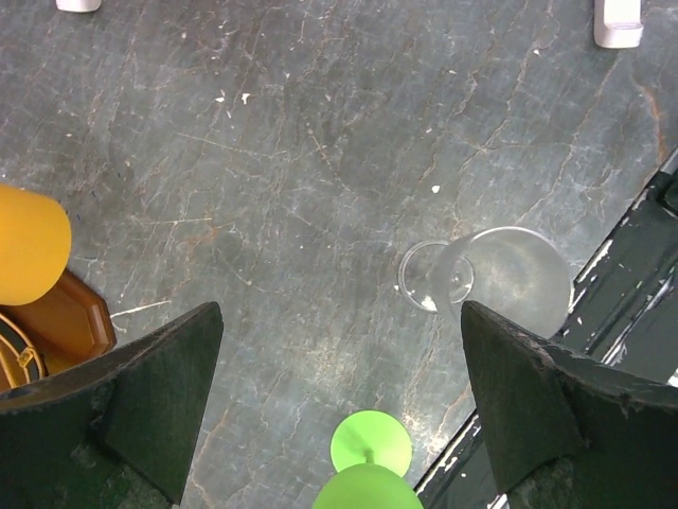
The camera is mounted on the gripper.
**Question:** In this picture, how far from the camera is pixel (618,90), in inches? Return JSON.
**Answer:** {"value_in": 14.7}

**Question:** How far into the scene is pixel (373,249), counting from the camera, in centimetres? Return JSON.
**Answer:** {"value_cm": 38.7}

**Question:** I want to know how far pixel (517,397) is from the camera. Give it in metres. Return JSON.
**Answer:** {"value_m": 0.099}

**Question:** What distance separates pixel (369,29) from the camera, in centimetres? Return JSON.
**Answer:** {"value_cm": 39.2}

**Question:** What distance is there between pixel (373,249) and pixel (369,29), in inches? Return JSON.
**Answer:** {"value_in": 8.3}

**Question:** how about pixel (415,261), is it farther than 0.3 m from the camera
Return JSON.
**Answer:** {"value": true}

